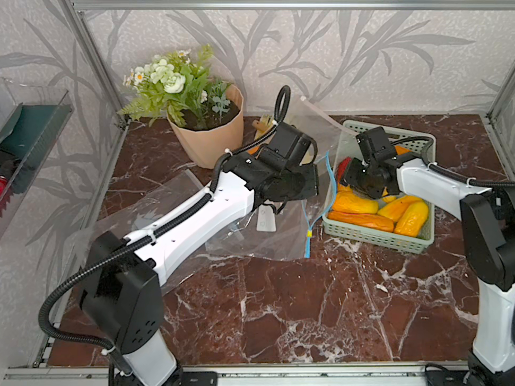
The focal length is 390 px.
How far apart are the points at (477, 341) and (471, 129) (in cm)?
70.6
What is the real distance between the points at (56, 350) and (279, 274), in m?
0.485
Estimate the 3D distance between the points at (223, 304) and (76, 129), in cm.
59.9
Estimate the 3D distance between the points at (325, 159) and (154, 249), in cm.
46.8
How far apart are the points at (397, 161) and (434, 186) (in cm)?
11.4
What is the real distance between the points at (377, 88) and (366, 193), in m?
0.424
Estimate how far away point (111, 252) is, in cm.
45.2
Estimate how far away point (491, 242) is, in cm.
53.4
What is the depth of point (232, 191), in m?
0.553
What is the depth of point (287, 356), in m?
0.797
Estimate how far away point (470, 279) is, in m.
0.899
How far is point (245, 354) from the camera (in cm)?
79.7
